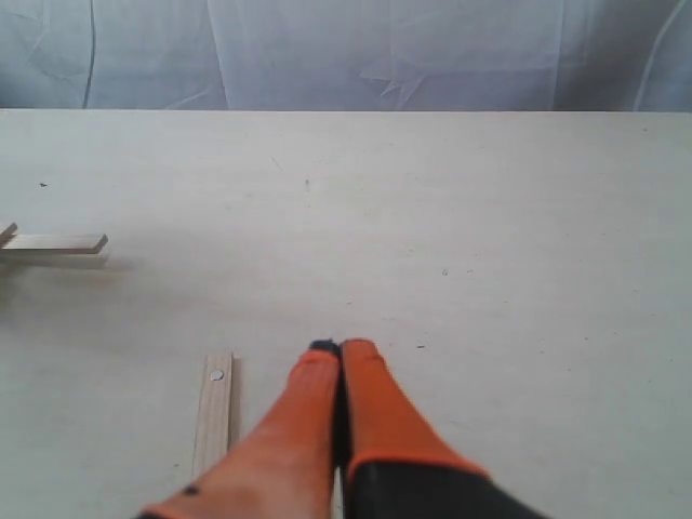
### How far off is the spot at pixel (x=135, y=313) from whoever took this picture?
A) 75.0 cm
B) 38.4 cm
B) 38.4 cm

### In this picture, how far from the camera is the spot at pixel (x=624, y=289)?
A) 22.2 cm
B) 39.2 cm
B) 39.2 cm

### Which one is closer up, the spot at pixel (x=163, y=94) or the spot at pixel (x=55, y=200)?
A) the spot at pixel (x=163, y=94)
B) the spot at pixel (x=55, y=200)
B) the spot at pixel (x=55, y=200)

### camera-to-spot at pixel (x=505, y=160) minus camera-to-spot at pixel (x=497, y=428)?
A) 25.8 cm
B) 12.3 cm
A) 25.8 cm

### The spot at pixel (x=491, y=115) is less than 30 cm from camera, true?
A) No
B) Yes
A) No

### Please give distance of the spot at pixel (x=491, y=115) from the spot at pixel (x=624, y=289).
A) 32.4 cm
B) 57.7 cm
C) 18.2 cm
A) 32.4 cm

